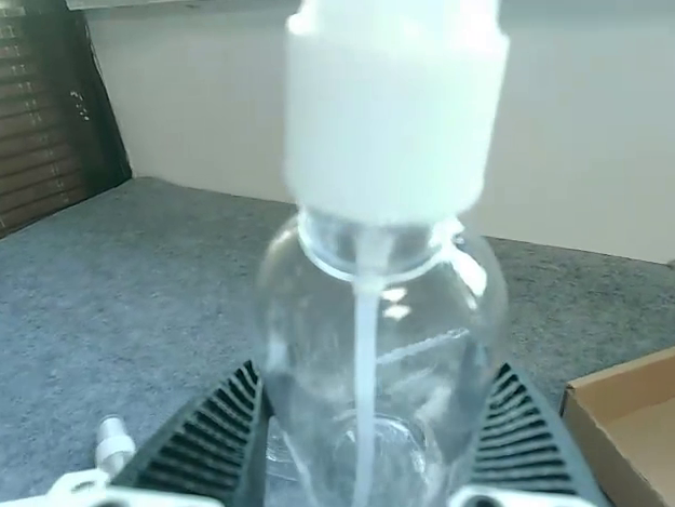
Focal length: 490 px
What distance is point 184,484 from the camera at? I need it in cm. It's about 8.2 centimeters away.
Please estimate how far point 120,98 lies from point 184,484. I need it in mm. Somewhere around 761 millimeters.
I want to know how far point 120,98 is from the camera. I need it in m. About 0.731 meters from the camera.
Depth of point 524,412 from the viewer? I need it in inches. It's 3.8 inches away.
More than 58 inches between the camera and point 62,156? no
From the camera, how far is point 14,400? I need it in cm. Somewhere near 38.4 centimeters.
